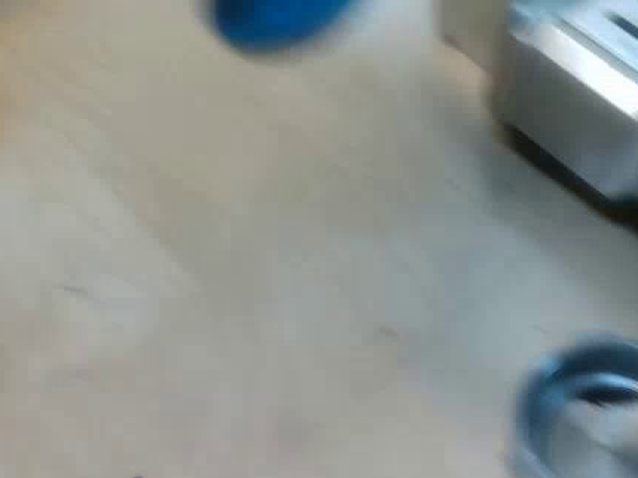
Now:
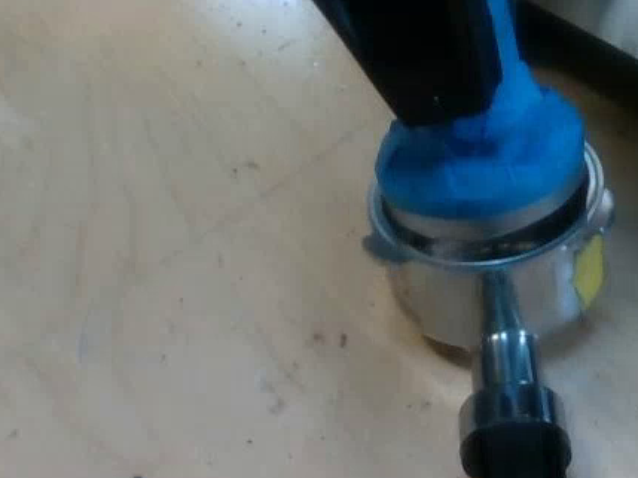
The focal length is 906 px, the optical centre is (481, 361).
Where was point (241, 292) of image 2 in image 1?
[375, 456]
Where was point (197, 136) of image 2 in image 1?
[327, 291]
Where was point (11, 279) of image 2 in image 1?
[179, 434]
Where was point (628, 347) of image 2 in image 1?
out of view
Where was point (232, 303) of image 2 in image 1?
[368, 467]
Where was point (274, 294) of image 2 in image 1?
[403, 459]
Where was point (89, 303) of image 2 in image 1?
[248, 462]
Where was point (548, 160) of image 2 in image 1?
moved
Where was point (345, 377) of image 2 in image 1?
out of view
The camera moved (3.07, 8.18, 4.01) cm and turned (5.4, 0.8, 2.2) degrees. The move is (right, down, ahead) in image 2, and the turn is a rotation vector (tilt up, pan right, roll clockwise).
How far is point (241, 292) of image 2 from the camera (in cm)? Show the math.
Same point in image 1: (375, 456)
Lens distortion: small
Without the rotation = (375, 456) rotated by (-5.4, -0.8, -2.2) degrees = (366, 548)
Shift in y = 548 − 292 = 256 px
Pixels from centre = 548 − 361 = 187 px
Depth = (focal length × move down − pixels from centre × move ahead) / shift = (906 × 8.18 − 187 × 4.01) / 256 = (7411.08 − 749.87) / 256 = 6661.21 / 256 = 26.0 cm
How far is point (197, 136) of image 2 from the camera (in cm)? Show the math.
Same point in image 1: (327, 291)
Lens distortion: small
Without the rotation = (327, 291) rotated by (-5.4, -0.8, -2.2) degrees = (313, 383)
Shift in y = 383 − 136 = 247 px
Pixels from centre = 383 − 361 = 22 px
Depth = (focal length × move down − pixels from centre × move ahead) / shift = (906 × 8.18 − 22 × 4.01) / 247 = (7411.08 − 88.22) / 247 = 7322.86 / 247 = 29.6 cm
